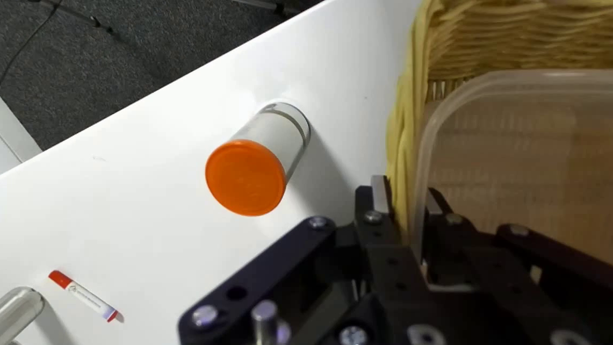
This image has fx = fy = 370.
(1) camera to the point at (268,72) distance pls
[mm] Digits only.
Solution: 422
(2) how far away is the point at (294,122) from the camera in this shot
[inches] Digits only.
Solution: 15.8
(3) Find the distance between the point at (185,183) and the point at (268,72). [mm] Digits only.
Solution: 206
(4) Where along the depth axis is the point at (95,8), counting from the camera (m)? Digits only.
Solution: 1.368
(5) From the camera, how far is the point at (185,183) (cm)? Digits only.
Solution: 51.9
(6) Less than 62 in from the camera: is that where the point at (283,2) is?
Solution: Yes
